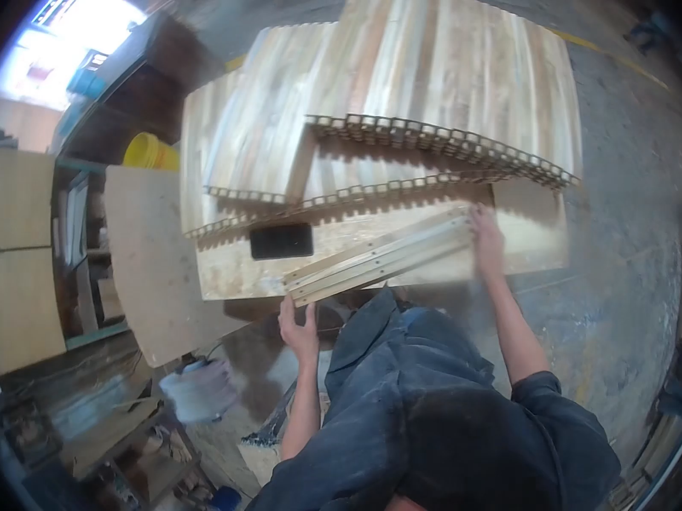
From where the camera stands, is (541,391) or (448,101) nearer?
(541,391)

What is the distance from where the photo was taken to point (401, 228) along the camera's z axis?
55.5 cm

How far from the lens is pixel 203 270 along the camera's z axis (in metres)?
0.658

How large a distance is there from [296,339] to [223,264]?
11.54 inches

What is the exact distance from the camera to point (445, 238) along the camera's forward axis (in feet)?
1.745

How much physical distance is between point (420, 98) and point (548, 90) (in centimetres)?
29.4

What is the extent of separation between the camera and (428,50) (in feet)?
1.192

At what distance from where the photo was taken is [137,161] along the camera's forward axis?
1389mm

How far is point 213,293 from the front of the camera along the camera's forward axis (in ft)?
2.146

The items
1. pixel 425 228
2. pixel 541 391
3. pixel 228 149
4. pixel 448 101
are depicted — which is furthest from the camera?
pixel 425 228

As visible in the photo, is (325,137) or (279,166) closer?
(279,166)

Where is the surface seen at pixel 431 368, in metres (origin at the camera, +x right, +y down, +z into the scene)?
(0.128, 0.160, 0.334)

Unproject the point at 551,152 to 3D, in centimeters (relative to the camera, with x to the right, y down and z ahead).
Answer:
(37.7, -19.5, 33.3)

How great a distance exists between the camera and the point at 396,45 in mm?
372

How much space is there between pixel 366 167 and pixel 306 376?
0.434m

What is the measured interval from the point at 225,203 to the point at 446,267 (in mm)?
516

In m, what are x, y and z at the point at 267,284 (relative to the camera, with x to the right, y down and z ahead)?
(-0.182, 0.070, 0.626)

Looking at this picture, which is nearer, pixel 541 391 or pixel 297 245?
pixel 541 391

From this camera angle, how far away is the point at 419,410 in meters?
0.235

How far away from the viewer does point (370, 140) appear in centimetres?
47.7

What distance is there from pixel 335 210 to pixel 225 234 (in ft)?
0.967

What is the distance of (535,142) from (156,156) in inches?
77.68

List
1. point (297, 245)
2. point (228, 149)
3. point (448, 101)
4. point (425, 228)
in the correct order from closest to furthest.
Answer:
point (448, 101), point (228, 149), point (425, 228), point (297, 245)
